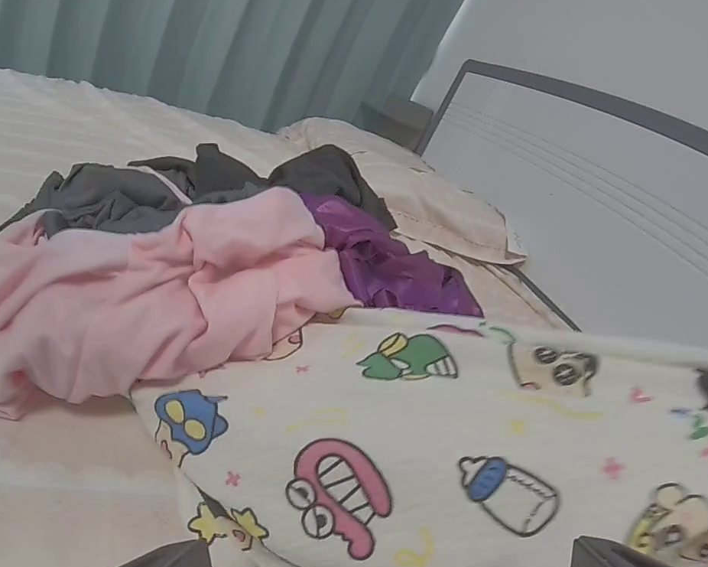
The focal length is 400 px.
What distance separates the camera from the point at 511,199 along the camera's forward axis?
899 millimetres

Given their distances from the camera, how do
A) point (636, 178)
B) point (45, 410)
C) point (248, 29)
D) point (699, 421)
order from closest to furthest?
point (699, 421) < point (45, 410) < point (636, 178) < point (248, 29)

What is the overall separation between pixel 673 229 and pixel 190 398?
0.727 meters

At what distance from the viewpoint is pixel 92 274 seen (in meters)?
0.198

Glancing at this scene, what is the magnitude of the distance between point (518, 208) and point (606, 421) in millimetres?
824

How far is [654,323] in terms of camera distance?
1.784 feet

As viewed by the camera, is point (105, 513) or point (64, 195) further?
point (64, 195)

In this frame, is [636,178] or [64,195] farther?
[636,178]

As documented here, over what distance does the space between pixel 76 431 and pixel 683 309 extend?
2.457 feet

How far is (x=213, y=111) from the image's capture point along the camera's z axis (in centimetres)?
135.3

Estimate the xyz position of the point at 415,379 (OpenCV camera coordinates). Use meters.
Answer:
(0.029, 0.045, 0.181)

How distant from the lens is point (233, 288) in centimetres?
23.3

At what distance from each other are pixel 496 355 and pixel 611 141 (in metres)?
0.753

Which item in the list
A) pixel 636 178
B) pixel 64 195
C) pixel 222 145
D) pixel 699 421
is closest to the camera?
pixel 699 421

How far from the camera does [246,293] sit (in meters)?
0.233

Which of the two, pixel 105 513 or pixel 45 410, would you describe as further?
pixel 45 410

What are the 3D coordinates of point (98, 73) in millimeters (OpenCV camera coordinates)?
(-845, -718, 1148)

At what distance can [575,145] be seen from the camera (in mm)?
769

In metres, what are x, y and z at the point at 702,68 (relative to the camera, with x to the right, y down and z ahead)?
(0.626, -0.434, 0.541)

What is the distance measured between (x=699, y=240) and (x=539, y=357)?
1.900ft

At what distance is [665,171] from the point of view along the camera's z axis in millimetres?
577

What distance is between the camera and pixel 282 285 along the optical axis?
0.822 ft

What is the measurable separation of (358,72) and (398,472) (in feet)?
5.312
